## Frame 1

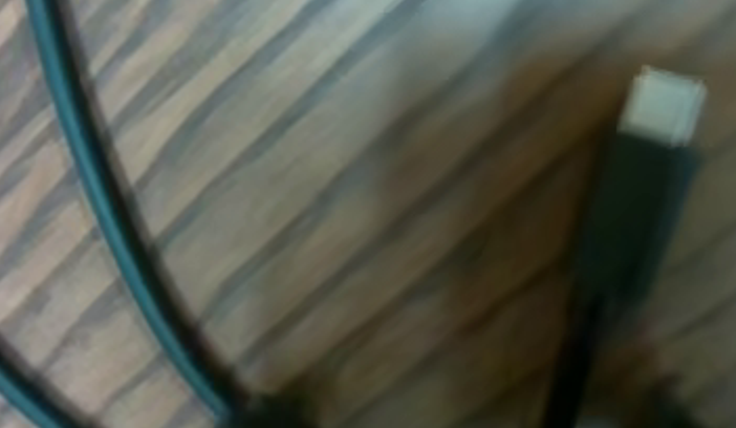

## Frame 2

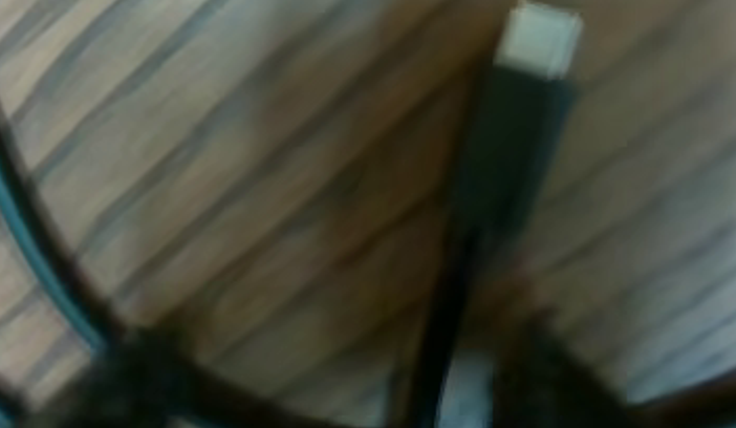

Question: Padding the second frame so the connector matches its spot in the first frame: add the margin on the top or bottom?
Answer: top

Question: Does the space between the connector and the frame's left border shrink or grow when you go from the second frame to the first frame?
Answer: grow

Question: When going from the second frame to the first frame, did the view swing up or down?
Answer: up

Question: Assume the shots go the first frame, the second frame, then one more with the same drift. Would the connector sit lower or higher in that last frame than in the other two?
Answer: higher

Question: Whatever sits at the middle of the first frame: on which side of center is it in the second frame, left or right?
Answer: left

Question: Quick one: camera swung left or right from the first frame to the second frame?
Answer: right

